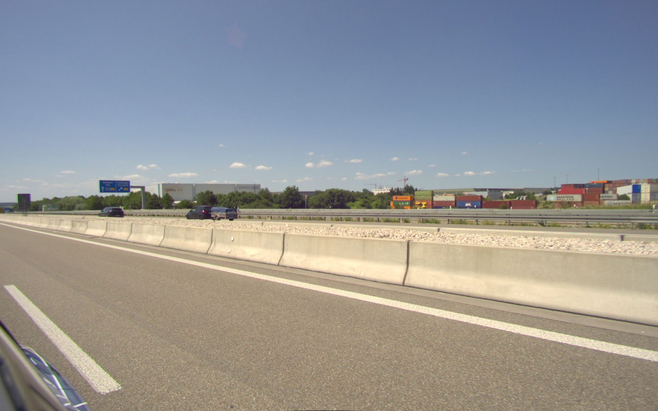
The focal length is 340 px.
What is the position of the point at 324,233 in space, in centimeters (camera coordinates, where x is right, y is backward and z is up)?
(1, -884, -73)

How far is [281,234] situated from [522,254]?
5.42 m

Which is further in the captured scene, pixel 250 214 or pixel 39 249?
pixel 250 214

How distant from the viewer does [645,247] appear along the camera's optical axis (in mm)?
5016

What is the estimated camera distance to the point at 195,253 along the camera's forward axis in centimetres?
1120

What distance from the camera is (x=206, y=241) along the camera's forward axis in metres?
11.2

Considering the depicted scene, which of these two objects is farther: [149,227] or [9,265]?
[149,227]

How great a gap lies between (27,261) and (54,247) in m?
4.20

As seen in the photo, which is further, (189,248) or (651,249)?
(189,248)

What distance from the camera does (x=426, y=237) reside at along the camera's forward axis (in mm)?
7187

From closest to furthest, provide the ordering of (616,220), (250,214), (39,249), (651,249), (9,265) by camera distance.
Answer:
(651,249)
(9,265)
(39,249)
(616,220)
(250,214)

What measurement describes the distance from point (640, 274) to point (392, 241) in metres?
3.51

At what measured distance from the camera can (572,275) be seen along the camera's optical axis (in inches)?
186

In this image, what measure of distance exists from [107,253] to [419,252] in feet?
34.0

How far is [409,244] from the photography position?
6373 mm

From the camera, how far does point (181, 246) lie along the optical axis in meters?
12.1

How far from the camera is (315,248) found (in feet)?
26.0

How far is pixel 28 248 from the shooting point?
43.3 ft

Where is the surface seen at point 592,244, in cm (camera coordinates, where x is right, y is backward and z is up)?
(426, -543, -61)

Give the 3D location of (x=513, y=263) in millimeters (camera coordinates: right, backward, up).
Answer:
(2900, -5225, -882)

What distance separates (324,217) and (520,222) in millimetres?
16066

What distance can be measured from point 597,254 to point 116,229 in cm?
1865

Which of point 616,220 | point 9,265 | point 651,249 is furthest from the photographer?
point 616,220
